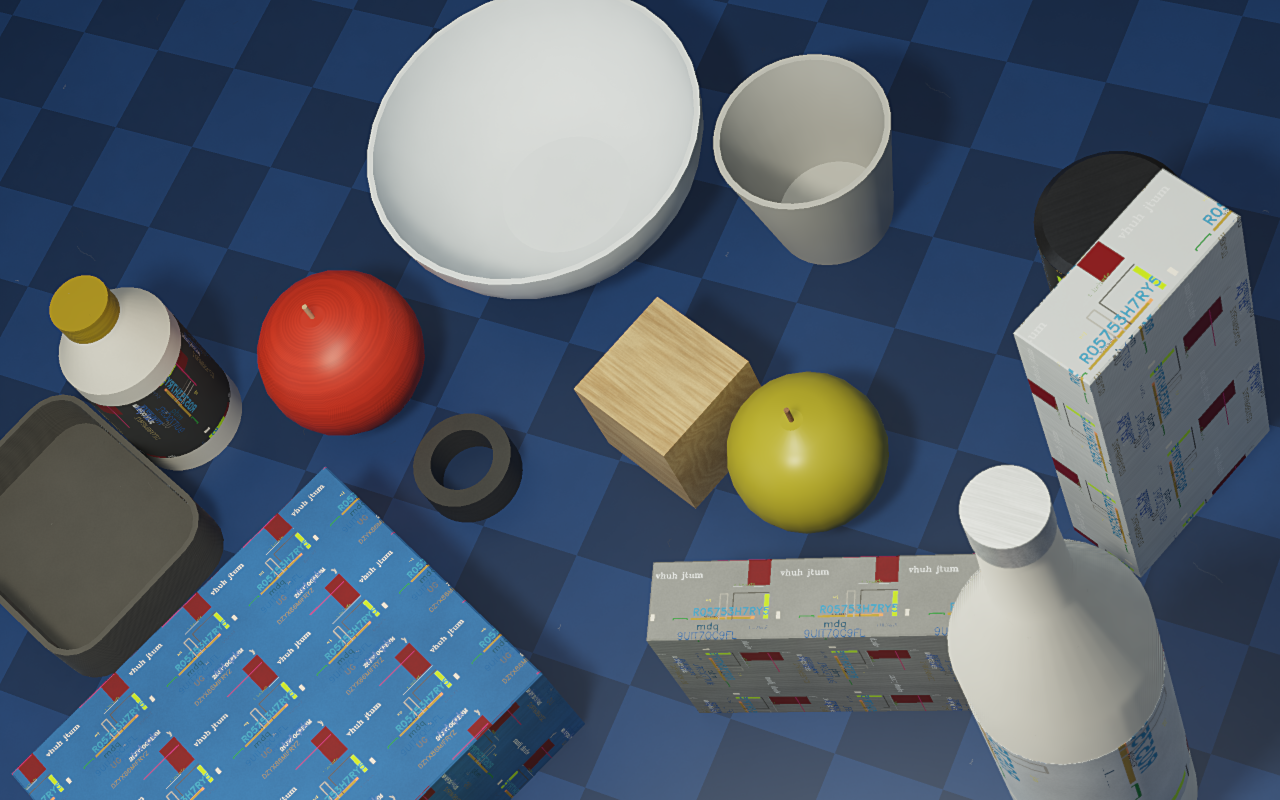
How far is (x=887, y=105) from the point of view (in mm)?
1203

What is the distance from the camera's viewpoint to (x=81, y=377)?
1237 millimetres

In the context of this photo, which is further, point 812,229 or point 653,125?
point 653,125

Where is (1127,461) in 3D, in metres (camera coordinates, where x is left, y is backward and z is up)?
(-0.199, -1.055, -0.025)

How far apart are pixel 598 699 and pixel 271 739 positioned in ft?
0.495

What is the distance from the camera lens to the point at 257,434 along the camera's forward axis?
4.294 feet

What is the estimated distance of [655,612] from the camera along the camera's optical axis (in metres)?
1.101

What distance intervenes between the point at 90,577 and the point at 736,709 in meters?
0.347

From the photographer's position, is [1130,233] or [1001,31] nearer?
[1130,233]

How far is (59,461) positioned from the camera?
1331mm

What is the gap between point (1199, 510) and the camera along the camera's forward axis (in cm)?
115.3

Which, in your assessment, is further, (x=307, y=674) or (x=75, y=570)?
(x=75, y=570)

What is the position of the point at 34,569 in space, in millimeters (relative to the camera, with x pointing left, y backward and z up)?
(305, -1305, -85)

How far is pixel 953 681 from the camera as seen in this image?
43.69 inches

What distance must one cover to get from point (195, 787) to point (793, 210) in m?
0.376

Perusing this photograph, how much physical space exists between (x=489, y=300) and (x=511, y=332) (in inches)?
0.93

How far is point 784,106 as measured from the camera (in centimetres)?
125.0

